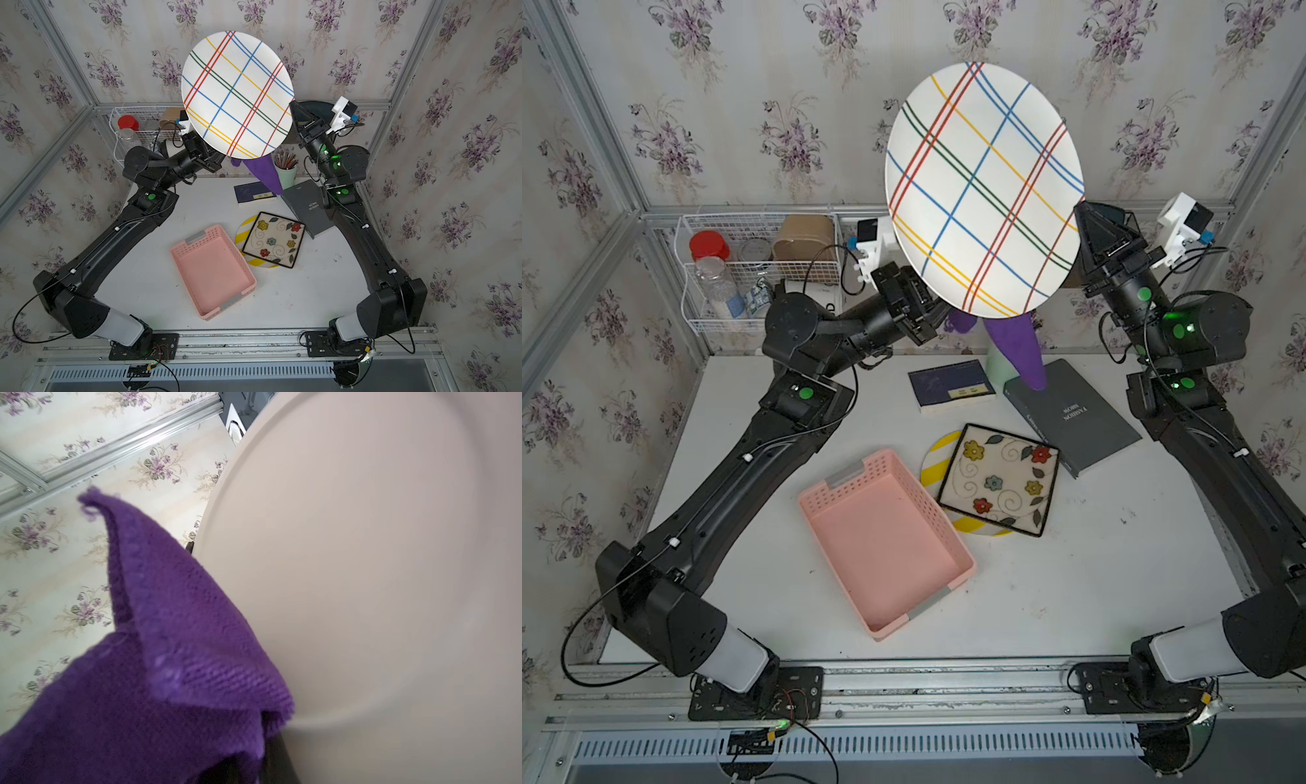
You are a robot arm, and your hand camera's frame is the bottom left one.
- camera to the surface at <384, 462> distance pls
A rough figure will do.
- 3 inches.
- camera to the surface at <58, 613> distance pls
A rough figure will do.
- 23 inches.
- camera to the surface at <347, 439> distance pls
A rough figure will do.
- 3 inches.
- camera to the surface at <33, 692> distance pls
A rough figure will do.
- 23 inches.
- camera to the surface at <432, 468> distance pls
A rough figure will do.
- 3 inches.
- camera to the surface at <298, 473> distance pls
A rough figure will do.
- 4 inches.
